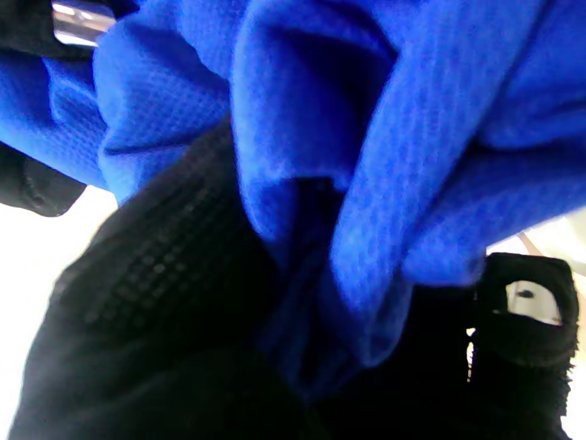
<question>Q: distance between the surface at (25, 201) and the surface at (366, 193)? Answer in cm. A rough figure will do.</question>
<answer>Just about 15 cm.</answer>
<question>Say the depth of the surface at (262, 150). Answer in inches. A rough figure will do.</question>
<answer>Approximately 2 in.</answer>
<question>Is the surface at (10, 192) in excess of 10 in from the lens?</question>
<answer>No.</answer>
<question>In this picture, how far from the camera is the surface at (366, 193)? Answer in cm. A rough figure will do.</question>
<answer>It's 5 cm away.</answer>
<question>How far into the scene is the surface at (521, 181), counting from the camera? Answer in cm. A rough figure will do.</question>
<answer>I'd estimate 5 cm.</answer>
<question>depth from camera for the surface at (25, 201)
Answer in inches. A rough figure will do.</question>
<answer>Maybe 6 in.</answer>
